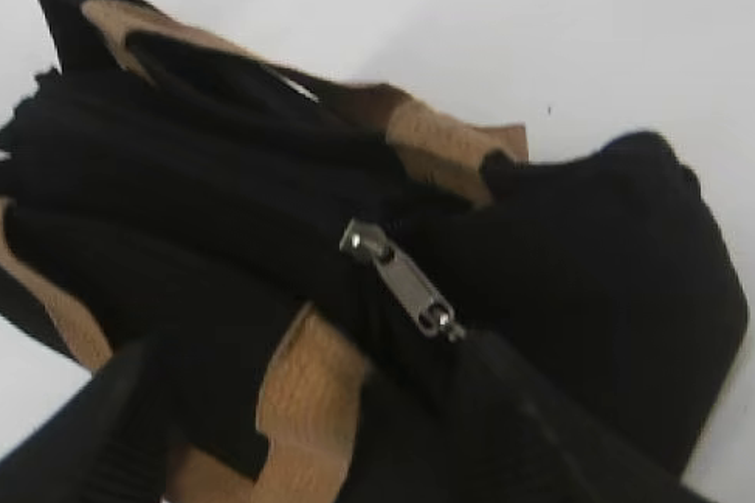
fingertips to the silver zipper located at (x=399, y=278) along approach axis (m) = 0.068
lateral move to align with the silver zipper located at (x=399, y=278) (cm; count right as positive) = +2.3
